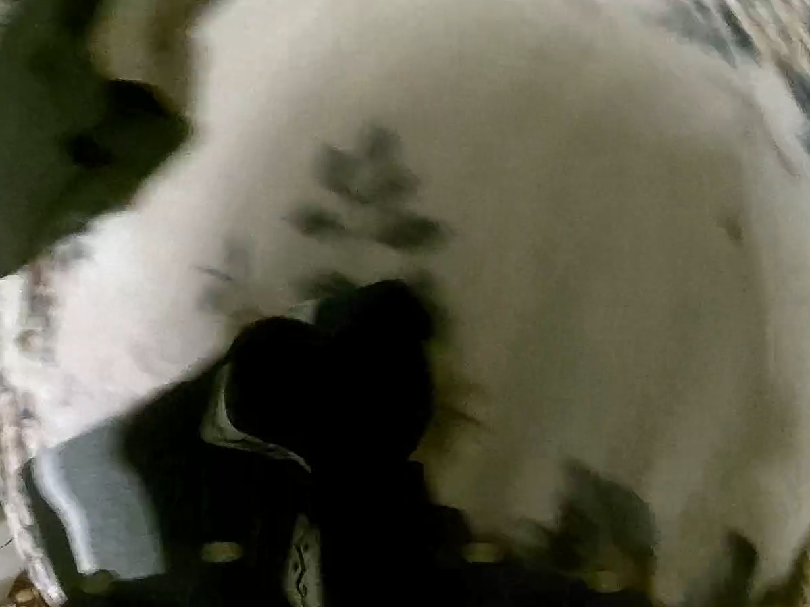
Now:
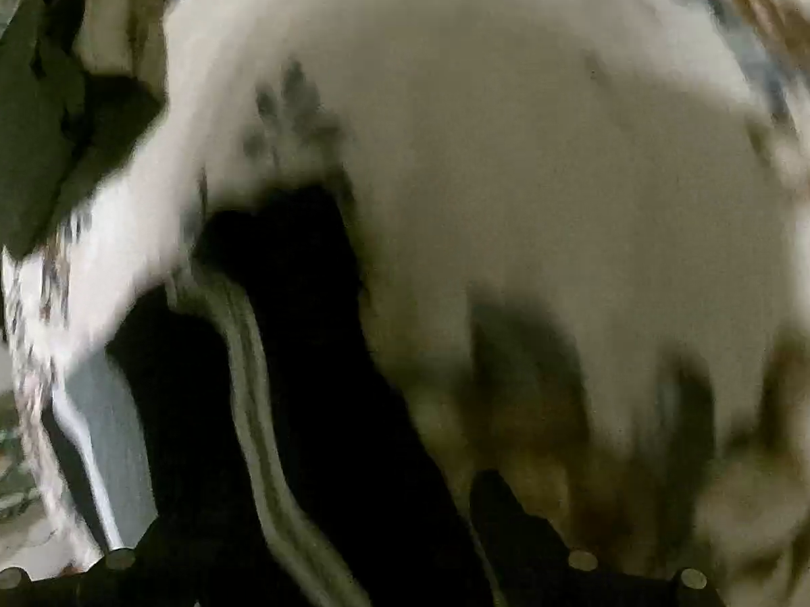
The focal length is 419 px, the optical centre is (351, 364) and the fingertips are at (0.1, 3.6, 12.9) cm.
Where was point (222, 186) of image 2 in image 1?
[265, 251]
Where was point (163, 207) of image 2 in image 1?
[184, 259]
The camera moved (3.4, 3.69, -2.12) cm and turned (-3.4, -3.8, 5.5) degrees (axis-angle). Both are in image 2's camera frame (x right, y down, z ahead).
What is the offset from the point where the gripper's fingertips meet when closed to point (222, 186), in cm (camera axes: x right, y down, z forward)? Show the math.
Match in image 1: (265, 251)
Lens distortion: too large to triangulate
Depth by eye ≈ 19.5 cm
Right of the camera ≈ -6.7 cm
Down from the camera ≈ -9.2 cm
From the fingertips = (right, down, depth) - fingertips = (-6.7, -9.2, 19.5) - (0.1, 3.6, 12.9) = (-6.8, -12.8, 6.6) cm
Between the fingers? no
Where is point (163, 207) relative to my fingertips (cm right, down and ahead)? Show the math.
Match in image 1: (184, 259)
Lens distortion: too large to triangulate
Depth by eye ≈ 23.0 cm
Right of the camera ≈ -11.8 cm
Down from the camera ≈ -9.8 cm
From the fingertips = (right, down, depth) - fingertips = (-11.8, -9.8, 23.0) - (0.1, 3.6, 12.9) = (-11.9, -13.4, 10.1) cm
Between the fingers? no
